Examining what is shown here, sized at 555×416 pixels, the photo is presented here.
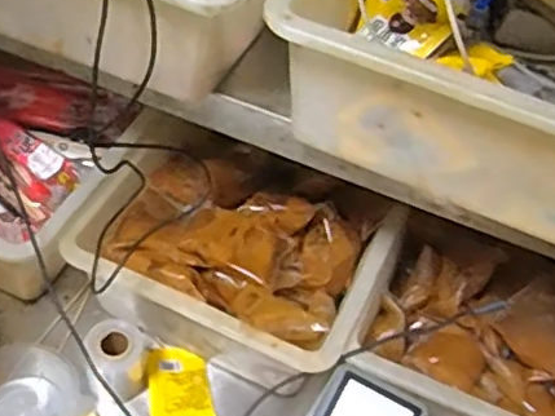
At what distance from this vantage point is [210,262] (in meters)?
0.696

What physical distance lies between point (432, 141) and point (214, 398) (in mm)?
362

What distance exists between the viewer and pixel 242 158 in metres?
0.766

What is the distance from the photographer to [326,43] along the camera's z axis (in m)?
0.449

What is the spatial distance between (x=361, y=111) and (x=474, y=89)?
8.5cm

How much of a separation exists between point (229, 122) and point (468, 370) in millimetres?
340

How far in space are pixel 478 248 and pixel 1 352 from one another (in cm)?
46.4

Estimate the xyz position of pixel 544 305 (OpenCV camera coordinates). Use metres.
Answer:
(0.254, 0.093, 0.741)

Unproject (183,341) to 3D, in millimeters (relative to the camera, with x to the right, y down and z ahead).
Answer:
(-95, 133, 749)

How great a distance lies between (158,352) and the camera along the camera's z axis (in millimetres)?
746

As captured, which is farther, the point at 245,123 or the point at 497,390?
the point at 497,390

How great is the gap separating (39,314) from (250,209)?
240mm

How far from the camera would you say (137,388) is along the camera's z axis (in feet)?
2.340

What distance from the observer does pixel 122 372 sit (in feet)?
2.222

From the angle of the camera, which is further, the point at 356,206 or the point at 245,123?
the point at 356,206

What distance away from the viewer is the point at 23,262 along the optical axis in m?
0.695

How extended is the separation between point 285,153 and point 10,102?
1.527ft

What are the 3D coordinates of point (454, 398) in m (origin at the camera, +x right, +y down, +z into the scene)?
(0.146, 0.158, 0.640)

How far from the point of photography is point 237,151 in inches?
30.22

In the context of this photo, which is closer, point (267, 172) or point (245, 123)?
point (245, 123)

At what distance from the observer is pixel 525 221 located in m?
0.500
